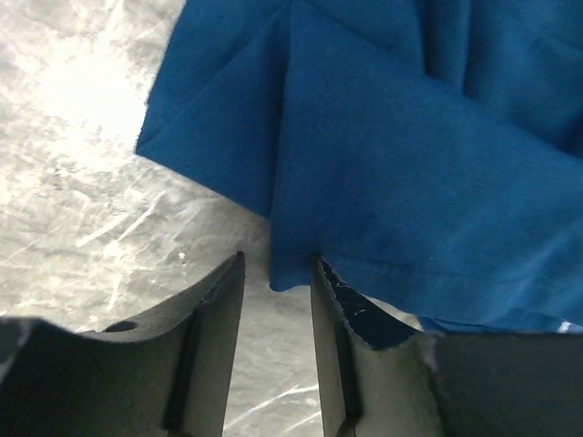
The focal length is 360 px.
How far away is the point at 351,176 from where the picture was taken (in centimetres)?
12.7

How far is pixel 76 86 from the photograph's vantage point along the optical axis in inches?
4.47

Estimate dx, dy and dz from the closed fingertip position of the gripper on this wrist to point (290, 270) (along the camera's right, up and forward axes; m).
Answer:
(0.006, -0.004, 0.004)

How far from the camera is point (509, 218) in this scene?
13.8 centimetres

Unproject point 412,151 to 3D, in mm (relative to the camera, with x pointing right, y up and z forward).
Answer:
(42, 24, 123)

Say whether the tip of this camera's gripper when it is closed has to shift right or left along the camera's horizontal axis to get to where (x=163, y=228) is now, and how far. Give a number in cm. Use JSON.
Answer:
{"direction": "left", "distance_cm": 4.4}

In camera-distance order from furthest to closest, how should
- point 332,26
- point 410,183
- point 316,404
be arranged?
point 316,404 > point 410,183 > point 332,26

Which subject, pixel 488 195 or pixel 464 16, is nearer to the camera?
pixel 464 16

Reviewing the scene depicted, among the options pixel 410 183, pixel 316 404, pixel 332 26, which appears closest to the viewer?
pixel 332 26

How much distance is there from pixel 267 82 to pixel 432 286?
0.104 metres

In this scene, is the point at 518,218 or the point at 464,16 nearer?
the point at 464,16

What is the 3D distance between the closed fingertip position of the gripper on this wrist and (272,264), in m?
0.003

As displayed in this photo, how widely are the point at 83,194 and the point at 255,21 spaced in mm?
86

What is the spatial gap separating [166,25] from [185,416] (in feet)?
0.355

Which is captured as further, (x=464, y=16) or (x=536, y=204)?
(x=536, y=204)

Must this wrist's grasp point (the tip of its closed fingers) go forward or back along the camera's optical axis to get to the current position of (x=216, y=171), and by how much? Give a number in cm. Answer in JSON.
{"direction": "back", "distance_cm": 2.2}

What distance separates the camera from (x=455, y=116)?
0.118 metres

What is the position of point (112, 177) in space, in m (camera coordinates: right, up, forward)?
(-0.065, 0.016, 0.129)

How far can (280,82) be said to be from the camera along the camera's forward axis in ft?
0.374

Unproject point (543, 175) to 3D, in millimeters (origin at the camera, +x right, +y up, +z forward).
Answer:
(94, 17, 131)

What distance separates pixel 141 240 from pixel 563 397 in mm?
140

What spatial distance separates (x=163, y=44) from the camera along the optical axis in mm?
111

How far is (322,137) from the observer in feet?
0.392

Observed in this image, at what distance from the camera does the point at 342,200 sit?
0.433ft

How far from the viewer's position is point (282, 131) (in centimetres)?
11.8

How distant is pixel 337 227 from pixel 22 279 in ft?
0.425
